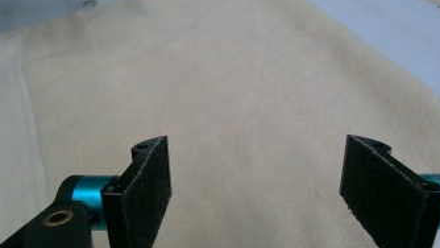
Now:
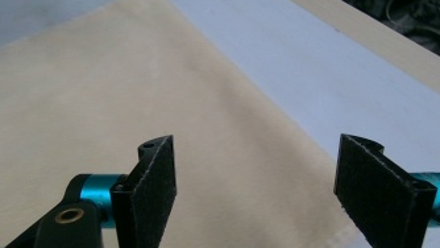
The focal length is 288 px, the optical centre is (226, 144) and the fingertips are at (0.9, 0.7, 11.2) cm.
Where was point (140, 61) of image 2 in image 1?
[245, 19]
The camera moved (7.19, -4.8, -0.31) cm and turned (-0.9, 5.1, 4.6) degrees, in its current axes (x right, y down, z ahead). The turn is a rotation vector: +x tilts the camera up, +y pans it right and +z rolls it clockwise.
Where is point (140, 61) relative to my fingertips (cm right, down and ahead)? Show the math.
Same point in image 1: (245, 19)
Lens distortion: small
With the camera's turn undone = (245, 19) rotated by (0.9, -5.1, -4.6) degrees = (209, 14)
Parallax in x = 209 - 140 = 69 px
Pixels from centre = 209 - 226 = -17 px
Depth = (focal length * move right - pixels from centre * move ahead) / parallax = (288 * 7.19 - (-17) * (-0.31)) / 69 = (2070.72 - 5.27) / 69 = 2065.45 / 69 = 29.9 cm
Right of the camera = (x - centre x) * depth / focal length = (140 - 226) * 29.9 / 288 = -8.9 cm
Down from the camera = (y - centre y) * depth / focal length = (61 - 144) * 29.9 / 288 = -8.6 cm
From the fingertips = (right, down, depth) - fingertips = (-8.9, -8.6, 29.9) - (0.9, 0.7, 11.2) = (-9.8, -9.3, 18.7) cm
Between the fingers? no
